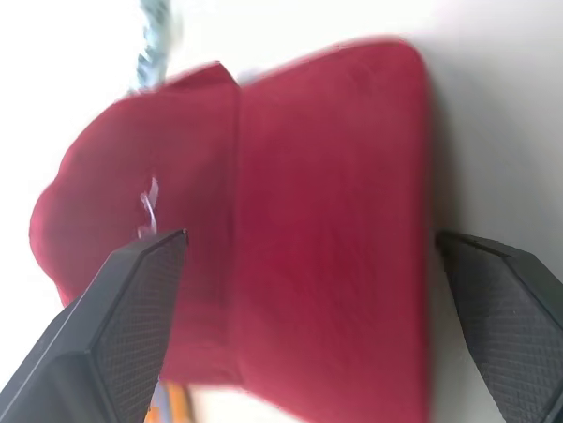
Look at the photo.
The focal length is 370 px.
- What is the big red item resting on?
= The red item is resting on a pale surface.
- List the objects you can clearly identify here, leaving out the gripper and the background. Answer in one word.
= Cap
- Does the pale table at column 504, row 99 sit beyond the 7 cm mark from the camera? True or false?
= True.
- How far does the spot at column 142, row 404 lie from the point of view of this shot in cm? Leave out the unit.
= 6.9
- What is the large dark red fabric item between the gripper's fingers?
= A red cap
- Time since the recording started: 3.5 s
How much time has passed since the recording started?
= 3.5 seconds have passed since the recording started.
